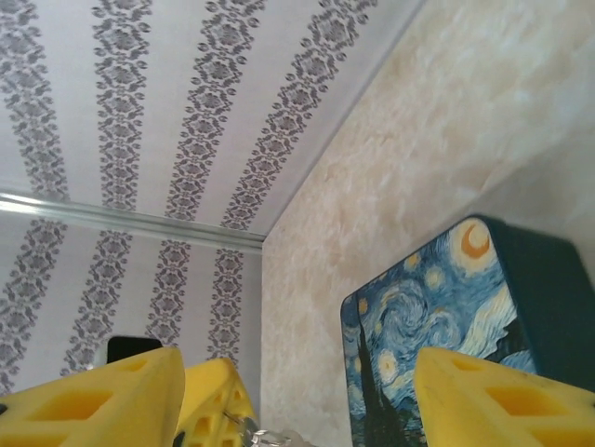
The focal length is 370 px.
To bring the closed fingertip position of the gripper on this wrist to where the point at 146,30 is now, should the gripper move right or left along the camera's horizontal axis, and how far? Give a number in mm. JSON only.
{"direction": "left", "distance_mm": 206}

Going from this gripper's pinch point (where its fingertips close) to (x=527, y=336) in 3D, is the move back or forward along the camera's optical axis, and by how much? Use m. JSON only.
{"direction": "forward", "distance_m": 0.076}

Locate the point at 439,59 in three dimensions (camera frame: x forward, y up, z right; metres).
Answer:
(0.385, 0.178, 0.150)

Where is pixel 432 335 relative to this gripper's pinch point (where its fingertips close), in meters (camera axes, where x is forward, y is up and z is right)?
(0.131, -0.031, 0.083)

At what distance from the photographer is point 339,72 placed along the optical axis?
0.55 meters

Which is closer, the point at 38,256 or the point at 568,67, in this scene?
the point at 568,67

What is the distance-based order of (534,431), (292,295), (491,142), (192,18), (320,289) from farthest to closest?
(292,295) > (320,289) > (192,18) > (491,142) > (534,431)

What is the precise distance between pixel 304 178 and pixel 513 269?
570mm

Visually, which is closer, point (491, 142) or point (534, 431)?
point (534, 431)

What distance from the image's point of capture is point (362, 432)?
275 millimetres

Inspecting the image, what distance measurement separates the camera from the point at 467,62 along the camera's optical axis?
34.4 cm

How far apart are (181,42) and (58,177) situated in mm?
428

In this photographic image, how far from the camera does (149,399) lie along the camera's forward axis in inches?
2.96

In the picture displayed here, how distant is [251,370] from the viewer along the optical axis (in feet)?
2.63

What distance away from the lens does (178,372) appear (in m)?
0.09

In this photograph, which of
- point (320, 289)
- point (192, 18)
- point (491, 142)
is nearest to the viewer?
point (491, 142)

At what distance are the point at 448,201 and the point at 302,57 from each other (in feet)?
1.07

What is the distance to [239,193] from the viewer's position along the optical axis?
80.7cm

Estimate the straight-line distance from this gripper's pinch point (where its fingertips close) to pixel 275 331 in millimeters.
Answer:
645

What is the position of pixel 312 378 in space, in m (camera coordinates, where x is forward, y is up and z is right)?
(0.531, -0.220, 0.022)

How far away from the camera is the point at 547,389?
6.8 centimetres

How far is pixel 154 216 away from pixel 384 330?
730 mm

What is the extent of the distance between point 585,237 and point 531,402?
0.20 meters

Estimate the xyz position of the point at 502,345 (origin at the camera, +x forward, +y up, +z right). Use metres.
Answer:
(0.180, -0.059, 0.102)

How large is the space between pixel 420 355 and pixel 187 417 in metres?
0.13

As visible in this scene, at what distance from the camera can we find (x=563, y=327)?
0.18 metres

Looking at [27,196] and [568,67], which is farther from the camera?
[27,196]
